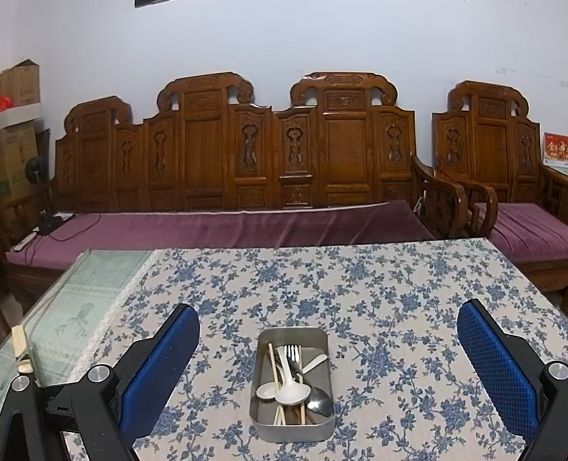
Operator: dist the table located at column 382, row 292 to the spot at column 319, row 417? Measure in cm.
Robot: 37
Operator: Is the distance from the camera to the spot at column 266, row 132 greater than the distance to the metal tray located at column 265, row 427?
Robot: yes
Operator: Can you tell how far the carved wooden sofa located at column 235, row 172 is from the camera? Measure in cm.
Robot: 156
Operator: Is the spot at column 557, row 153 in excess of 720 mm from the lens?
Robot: yes
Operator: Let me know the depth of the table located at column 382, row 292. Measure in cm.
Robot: 72
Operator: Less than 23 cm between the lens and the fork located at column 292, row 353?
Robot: no
